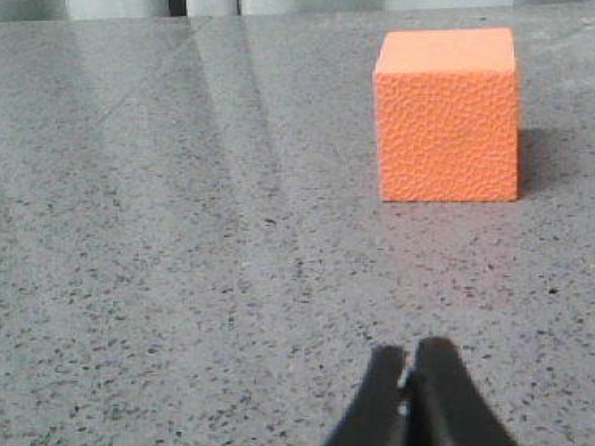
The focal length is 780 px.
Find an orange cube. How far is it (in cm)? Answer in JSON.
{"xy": [447, 113], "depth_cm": 32.4}
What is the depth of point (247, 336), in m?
0.263
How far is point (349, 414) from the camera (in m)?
0.092
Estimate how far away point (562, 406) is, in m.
0.227
